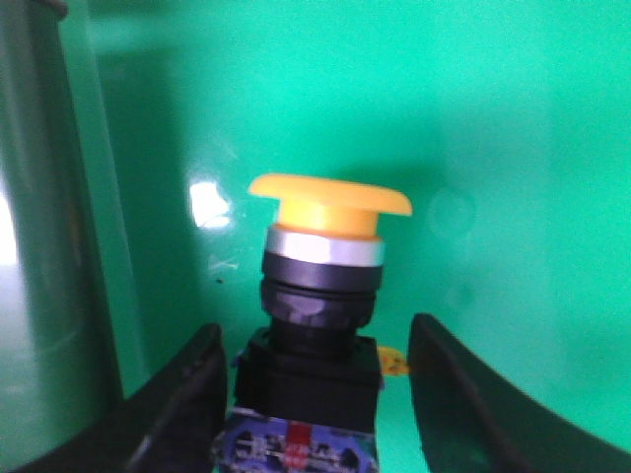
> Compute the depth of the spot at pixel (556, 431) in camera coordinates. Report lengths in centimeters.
approximately 7.0 cm
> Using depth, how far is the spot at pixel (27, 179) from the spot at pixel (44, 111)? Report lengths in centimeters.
approximately 1.6 cm
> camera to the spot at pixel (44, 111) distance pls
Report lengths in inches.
approximately 4.1 in
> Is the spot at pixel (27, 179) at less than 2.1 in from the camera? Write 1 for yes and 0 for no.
0
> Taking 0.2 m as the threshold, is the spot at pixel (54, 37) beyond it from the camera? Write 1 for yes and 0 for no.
0
